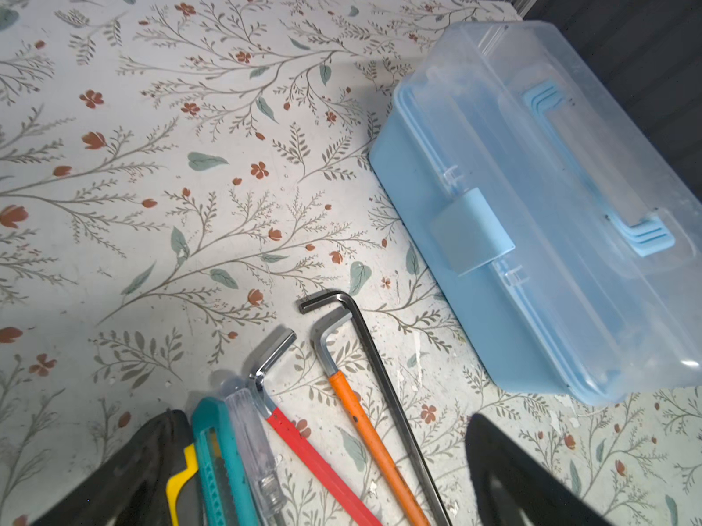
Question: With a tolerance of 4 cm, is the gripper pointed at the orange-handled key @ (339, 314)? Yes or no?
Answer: no

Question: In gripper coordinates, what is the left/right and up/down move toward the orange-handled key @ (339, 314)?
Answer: 1.9 cm right, 5.2 cm down

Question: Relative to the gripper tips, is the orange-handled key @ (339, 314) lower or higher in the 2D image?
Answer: higher

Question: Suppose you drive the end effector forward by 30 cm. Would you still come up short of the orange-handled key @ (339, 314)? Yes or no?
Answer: no

